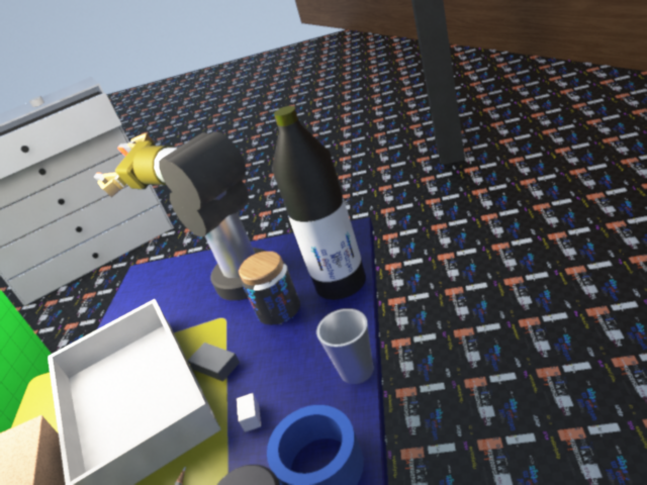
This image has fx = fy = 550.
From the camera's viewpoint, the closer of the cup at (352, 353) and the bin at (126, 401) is the cup.
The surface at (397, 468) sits 130 centimetres from the camera.
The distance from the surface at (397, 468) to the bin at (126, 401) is 74 centimetres.
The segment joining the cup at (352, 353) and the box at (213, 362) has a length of 24 centimetres.
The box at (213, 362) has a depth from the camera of 81 centimetres.
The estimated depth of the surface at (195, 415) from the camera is 70 centimetres.
